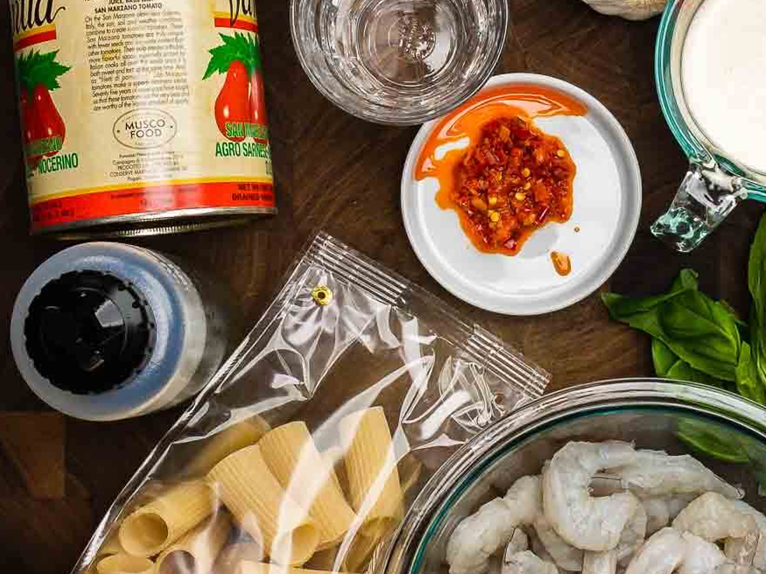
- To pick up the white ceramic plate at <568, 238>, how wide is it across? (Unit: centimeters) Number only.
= 9.4
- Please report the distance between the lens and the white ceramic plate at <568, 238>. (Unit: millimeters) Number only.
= 720
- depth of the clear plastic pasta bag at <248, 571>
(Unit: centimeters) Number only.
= 67.2
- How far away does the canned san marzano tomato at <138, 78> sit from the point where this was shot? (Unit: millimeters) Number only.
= 653
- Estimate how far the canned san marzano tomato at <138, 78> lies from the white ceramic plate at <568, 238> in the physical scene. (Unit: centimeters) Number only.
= 18.5
